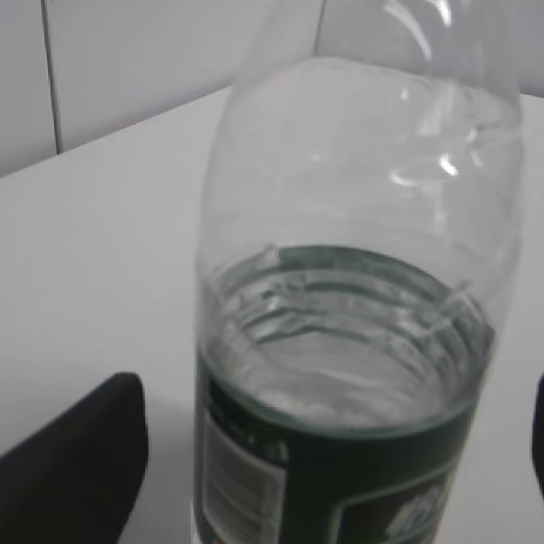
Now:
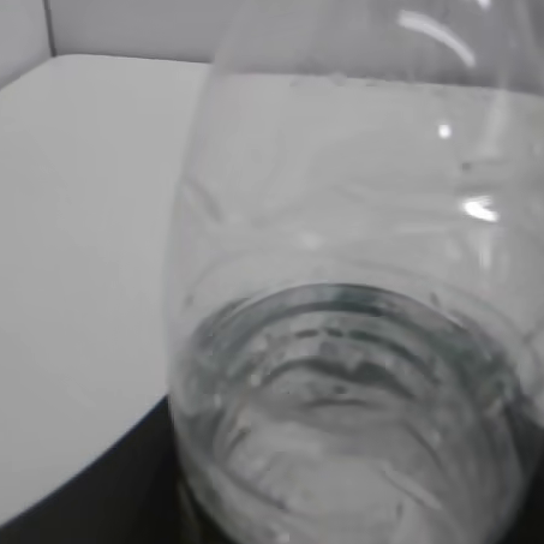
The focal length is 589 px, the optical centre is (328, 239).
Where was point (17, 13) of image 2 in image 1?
[298, 9]
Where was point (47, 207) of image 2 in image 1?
[299, 161]
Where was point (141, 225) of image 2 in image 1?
[377, 193]
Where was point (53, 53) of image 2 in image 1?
[315, 51]
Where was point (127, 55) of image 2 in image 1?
[378, 62]
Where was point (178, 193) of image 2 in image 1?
[414, 175]
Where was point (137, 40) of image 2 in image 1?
[390, 49]
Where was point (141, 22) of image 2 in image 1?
[399, 33]
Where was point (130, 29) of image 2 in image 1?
[387, 38]
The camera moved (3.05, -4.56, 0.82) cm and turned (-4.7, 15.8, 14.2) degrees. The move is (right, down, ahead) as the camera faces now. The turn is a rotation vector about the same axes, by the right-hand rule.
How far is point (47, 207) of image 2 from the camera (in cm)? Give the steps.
In image 1: (299, 161)
Lens distortion: small
With the camera's turn undone = (299, 161) rotated by (4.7, -15.8, -14.2) degrees = (103, 137)
Parallax in y = 137 − 207 = -70 px
Pixels from centre = 137 − 239 = -102 px
Depth = (focal length × move down − pixels from centre × move ahead) ÷ parallax = (589 × (-4.56) − (-102) × 0.82) ÷ (-70) = (-2685.84 − (-83.64)) ÷ (-70) = -2602.2 ÷ (-70) = 37.2 cm
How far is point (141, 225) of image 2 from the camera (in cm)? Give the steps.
In image 1: (377, 193)
Lens distortion: small
With the camera's turn undone = (377, 193) rotated by (4.7, -15.8, -14.2) degrees = (195, 152)
Parallax in y = 152 − 225 = -73 px
Pixels from centre = 152 − 239 = -87 px
Depth = (focal length × move down − pixels from centre × move ahead) ÷ parallax = (589 × (-4.56) − (-87) × 0.82) ÷ (-73) = (-2685.84 − (-71.34)) ÷ (-73) = -2614.5 ÷ (-73) = 35.8 cm
